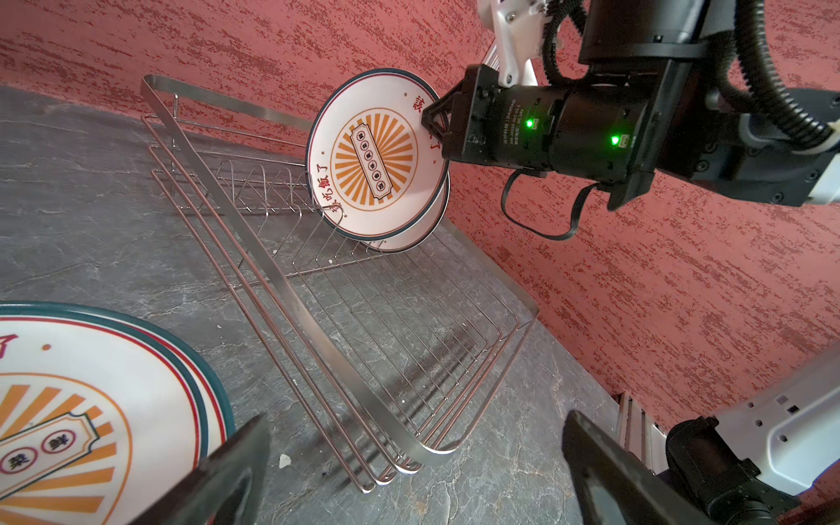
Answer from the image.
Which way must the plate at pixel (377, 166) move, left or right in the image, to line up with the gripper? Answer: Right
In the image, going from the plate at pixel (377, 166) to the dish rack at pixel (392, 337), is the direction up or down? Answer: Down
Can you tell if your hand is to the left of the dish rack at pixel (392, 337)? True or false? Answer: False
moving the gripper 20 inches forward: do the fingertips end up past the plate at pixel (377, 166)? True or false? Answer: True
